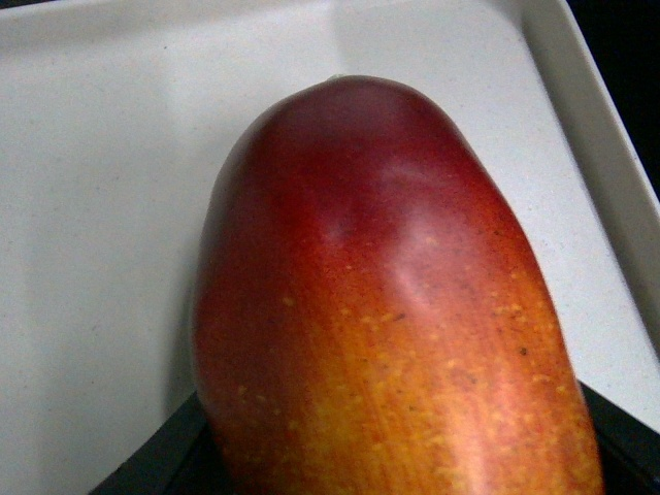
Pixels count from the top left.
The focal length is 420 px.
Q1. Which one's further back, the tray at column 102, row 156 or the mango at column 383, row 308? Answer in a sentence.
A1. For the tray at column 102, row 156 versus the mango at column 383, row 308, the deeper object is the tray.

Q2. Please determine how far apart the spot at pixel column 219, row 320 and the mango at column 383, row 308 are. No need to be exact. Answer in a sentence.
A2. The mango at column 383, row 308 lies at a distance from the spot at pixel column 219, row 320 of about 3 cm.

Q3. What's the distance to the spot at pixel column 166, row 38 from the camera position? No need to be exact. Answer in a sentence.
A3. The spot at pixel column 166, row 38 is at a depth of 11 cm.

Q4. Is the spot at pixel column 113, row 211 nearer than 20 cm to the camera or not?
A4. yes

Q5. The spot at pixel column 362, row 64 — depth? No need to be exact. Answer in a sentence.
A5. Judging by eye, the spot at pixel column 362, row 64 is 11 cm from the camera.

Q6. How long would a straight line from the spot at pixel column 166, row 38 to the tray at column 102, row 156 be? No need to be exact. Answer in a sentence.
A6. The distance separating the spot at pixel column 166, row 38 and the tray at column 102, row 156 is roughly 4 cm.

Q7. The spot at pixel column 112, row 440 or the spot at pixel column 97, row 101, farther from camera? Answer in a sentence.
A7. Comparing the spot at pixel column 112, row 440 with the spot at pixel column 97, row 101, the object at greater depth is the spot at pixel column 97, row 101.

